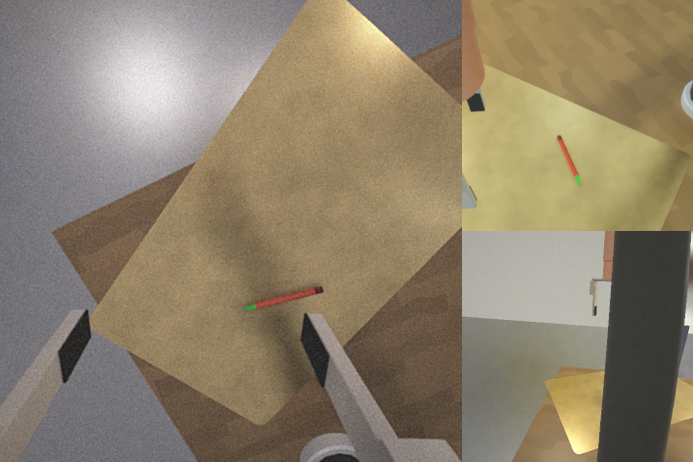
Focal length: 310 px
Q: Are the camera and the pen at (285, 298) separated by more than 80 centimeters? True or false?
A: false
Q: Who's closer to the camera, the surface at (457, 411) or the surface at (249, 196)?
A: The nearer one is the surface at (249, 196).
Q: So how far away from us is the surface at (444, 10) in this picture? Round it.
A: Somewhere near 112 centimeters.
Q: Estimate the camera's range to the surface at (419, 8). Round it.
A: It's about 111 centimeters away.
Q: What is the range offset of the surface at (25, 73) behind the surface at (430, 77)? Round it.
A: Close to 74 centimeters.
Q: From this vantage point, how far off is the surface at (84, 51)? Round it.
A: About 105 centimeters from the camera.
